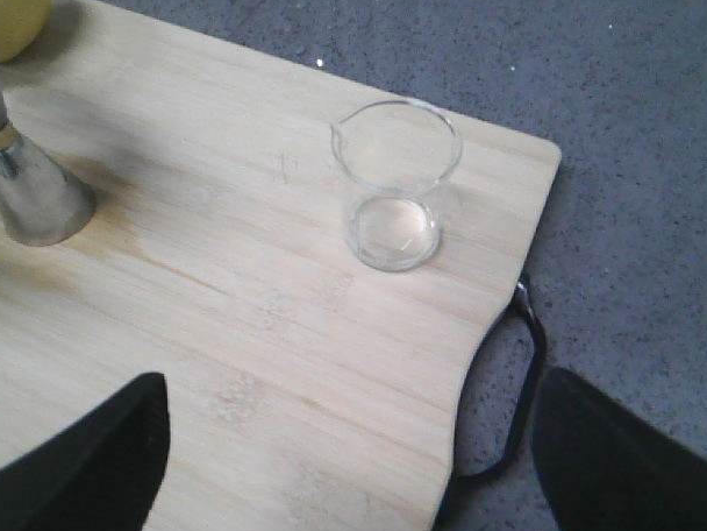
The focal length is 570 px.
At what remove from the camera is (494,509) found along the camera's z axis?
0.214 metres

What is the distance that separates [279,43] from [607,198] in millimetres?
217

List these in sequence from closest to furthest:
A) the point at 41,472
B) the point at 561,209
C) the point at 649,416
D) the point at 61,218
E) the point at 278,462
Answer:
the point at 41,472, the point at 278,462, the point at 649,416, the point at 61,218, the point at 561,209

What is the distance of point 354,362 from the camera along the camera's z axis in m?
0.227

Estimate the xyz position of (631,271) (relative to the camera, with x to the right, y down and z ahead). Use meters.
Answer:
(0.132, 0.003, 0.270)

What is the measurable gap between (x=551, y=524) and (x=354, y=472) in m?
0.076

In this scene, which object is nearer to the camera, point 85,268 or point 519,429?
point 519,429

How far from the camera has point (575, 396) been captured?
101 millimetres

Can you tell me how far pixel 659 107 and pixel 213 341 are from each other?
0.925ft

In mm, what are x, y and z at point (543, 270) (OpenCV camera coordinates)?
(90, 2, 270)

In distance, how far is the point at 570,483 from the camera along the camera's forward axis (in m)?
0.103

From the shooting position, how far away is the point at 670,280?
26.7cm

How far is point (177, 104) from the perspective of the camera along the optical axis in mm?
306

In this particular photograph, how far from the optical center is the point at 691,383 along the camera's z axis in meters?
0.241

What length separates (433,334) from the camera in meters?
0.233

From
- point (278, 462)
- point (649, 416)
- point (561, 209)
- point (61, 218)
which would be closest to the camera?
point (278, 462)

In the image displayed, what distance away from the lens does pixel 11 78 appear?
0.315 m

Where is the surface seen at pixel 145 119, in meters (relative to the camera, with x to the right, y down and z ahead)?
(-0.109, -0.077, 0.300)

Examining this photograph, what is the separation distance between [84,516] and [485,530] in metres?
0.166

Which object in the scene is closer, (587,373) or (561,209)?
(587,373)

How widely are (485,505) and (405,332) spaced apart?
0.232 feet

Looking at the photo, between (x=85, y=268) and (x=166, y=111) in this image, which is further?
(x=166, y=111)
